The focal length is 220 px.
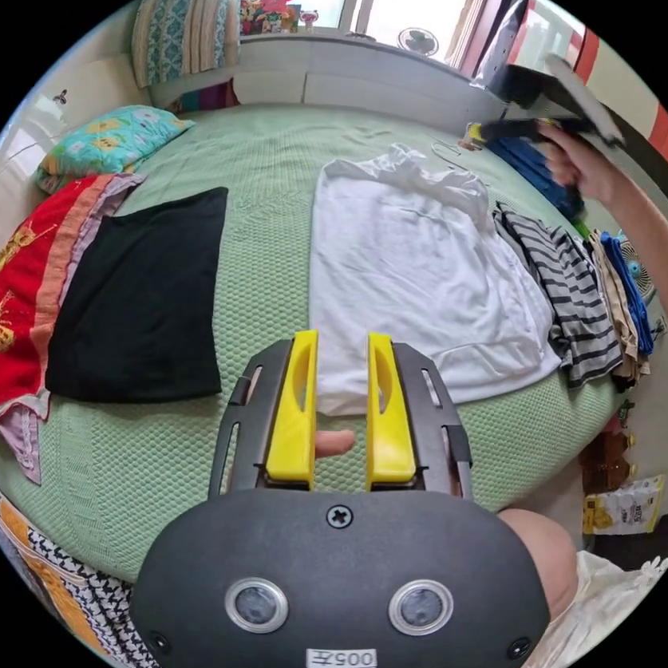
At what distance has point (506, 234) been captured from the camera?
0.33 m

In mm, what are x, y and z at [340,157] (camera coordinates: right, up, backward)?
(10, 373, -391)

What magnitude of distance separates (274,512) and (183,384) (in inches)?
6.12

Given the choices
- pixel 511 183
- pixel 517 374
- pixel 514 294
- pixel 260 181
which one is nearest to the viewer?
pixel 517 374

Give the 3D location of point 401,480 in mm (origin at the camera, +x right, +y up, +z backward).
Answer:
(21, -45, -58)

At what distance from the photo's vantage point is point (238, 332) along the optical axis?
0.19m

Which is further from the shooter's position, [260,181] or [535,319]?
[260,181]

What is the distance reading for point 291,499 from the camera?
1.86 inches

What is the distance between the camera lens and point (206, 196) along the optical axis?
278 mm

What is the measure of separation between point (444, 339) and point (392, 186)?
0.995 feet

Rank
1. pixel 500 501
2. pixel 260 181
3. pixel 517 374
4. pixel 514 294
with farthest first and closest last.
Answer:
pixel 260 181
pixel 514 294
pixel 517 374
pixel 500 501

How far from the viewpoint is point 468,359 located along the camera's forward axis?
21.4 centimetres

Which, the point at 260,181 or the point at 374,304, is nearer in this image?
the point at 374,304

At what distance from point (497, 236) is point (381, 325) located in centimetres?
33.6

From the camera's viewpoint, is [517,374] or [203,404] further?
[517,374]

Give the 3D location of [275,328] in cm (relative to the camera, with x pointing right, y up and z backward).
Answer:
(-5.3, 0.5, -20.0)

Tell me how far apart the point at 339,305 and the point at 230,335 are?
0.10 metres

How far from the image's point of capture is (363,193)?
318mm

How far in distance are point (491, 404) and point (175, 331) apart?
0.32 m

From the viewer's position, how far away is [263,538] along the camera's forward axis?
38 mm

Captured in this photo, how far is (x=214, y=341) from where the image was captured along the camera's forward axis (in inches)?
7.31

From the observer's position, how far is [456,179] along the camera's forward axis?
31.4cm

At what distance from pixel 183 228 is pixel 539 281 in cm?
53.3
